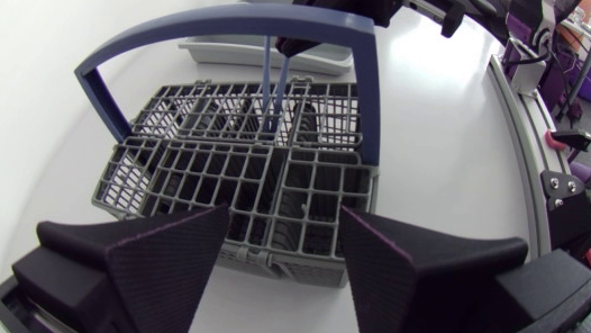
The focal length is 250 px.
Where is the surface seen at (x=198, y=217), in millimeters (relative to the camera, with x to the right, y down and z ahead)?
(-33, 18, 83)

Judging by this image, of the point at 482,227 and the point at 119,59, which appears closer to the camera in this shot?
the point at 482,227

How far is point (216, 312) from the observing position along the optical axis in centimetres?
21.9

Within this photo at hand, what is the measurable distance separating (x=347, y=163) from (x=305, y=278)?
0.371 ft

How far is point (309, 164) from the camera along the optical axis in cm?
15.9

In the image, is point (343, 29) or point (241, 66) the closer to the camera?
point (343, 29)

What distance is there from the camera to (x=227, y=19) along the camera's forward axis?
90mm

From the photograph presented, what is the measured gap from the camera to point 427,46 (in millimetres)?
430

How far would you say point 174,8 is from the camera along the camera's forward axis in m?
0.674

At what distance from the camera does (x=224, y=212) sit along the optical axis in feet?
0.353

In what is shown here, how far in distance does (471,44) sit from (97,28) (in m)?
0.925

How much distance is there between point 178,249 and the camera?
67 mm

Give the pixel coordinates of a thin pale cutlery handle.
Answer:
(282, 77)

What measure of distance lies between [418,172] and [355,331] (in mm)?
190

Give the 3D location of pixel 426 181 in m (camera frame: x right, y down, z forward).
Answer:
(0.153, 0.020, 0.271)

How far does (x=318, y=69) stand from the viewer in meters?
0.390

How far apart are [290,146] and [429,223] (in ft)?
0.595

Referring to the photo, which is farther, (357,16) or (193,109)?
(193,109)
